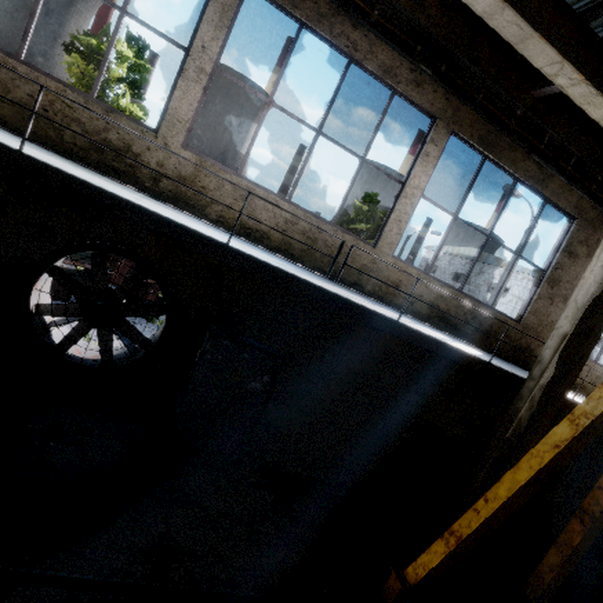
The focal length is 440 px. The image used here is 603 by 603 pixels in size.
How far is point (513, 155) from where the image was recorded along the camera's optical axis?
8685 millimetres

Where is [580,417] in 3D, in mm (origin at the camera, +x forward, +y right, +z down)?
(5266, 3658, 1518)

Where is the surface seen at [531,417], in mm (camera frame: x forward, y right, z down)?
(6388, 3618, 1817)

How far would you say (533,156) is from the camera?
8.74 metres

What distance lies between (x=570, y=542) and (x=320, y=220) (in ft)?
22.6

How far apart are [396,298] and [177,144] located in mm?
4728

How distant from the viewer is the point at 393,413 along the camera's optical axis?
9422 millimetres

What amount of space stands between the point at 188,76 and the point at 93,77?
16804 millimetres

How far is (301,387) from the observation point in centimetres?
879

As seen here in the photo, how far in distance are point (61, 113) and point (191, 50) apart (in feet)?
6.83

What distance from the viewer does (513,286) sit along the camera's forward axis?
37.1 meters

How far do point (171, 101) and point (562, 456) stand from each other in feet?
25.0

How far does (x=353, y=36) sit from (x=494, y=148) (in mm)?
3344

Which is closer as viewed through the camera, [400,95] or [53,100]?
[53,100]

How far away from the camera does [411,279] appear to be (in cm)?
880

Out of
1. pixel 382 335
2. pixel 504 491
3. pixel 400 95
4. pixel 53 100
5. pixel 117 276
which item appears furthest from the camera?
pixel 117 276

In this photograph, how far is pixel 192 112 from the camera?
7381mm

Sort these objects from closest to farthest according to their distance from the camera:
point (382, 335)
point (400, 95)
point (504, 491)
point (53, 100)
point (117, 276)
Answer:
point (504, 491)
point (53, 100)
point (400, 95)
point (382, 335)
point (117, 276)

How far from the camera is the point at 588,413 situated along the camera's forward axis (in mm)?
5203

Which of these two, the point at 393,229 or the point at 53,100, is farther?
the point at 393,229

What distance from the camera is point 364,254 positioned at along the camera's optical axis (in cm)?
847

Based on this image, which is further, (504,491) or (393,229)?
(393,229)

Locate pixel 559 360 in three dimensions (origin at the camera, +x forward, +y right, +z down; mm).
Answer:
(6354, 4018, 923)
